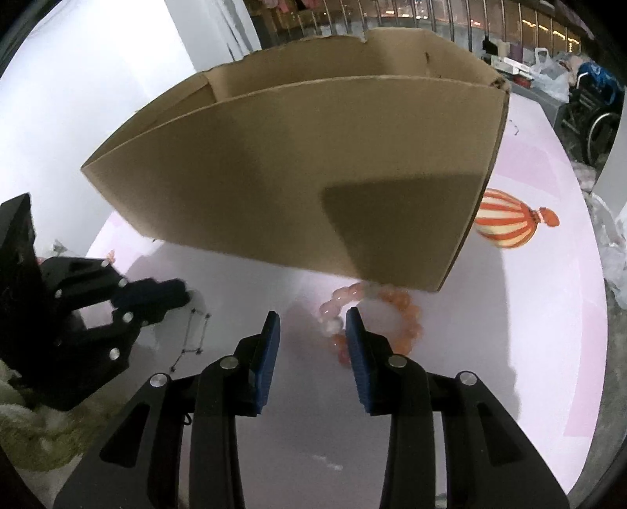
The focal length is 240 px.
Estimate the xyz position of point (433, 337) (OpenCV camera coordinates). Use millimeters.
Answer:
(66, 42, 115)

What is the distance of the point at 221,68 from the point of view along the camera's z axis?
0.745 ft

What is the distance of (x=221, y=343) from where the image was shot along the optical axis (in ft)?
0.464

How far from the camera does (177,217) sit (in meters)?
0.147

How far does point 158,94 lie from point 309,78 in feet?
4.862

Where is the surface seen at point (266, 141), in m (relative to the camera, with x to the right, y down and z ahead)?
(-0.015, -0.038, 0.070)

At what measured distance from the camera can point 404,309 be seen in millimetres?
126

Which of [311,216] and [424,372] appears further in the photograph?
[311,216]

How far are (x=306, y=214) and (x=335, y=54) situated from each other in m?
0.220

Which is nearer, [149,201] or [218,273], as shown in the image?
[149,201]

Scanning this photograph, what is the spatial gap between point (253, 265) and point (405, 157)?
131 mm

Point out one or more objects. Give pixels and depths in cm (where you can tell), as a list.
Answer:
- table [529, 333]
- tall open cardboard box [294, 176]: 8.3 cm
- striped balloon [506, 219]: 13.7 cm

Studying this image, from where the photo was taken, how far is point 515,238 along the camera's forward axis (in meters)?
0.127

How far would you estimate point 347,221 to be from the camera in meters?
0.096

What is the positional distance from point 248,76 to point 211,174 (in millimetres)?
244

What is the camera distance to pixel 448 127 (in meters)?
0.046

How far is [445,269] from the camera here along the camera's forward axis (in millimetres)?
101

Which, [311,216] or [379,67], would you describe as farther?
[379,67]
